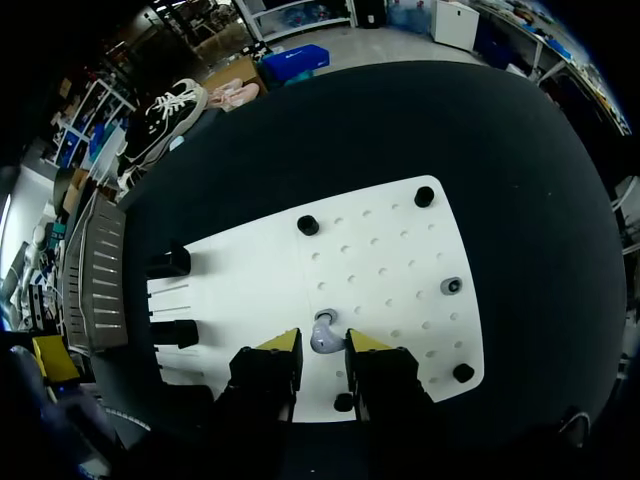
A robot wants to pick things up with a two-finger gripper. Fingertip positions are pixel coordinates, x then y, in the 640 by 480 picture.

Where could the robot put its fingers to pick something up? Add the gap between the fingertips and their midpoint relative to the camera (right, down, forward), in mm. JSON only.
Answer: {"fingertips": [[304, 337], [360, 314]], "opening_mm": 36, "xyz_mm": [4, 45, 119]}

